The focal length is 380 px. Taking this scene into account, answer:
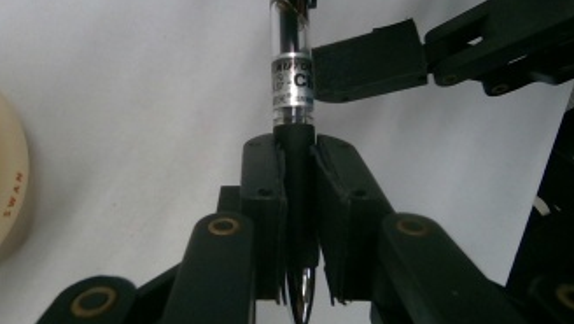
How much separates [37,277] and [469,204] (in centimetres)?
20.6

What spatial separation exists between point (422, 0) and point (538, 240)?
224mm

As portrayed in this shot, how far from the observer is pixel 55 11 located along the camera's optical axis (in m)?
0.175

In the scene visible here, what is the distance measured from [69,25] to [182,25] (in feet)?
0.181

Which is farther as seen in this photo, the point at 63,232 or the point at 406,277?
the point at 63,232

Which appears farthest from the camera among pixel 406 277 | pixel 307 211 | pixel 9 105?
pixel 9 105

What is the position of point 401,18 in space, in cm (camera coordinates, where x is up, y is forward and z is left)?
(7.9, 21.0, -6.3)

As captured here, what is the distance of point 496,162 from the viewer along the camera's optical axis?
0.207 metres

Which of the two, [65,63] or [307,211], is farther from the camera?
[65,63]

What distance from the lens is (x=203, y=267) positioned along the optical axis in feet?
0.200

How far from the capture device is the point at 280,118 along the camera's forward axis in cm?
9.6

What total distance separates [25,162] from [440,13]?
222 millimetres

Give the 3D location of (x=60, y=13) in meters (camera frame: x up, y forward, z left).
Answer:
(0.073, 0.175, 0.112)

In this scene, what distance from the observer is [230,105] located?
184mm

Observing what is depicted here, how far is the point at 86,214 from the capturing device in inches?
6.44

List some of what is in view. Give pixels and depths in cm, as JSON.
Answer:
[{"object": "pen", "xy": [293, 84], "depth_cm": 9.5}]

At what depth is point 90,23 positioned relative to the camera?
0.177 metres

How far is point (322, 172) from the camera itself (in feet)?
0.297
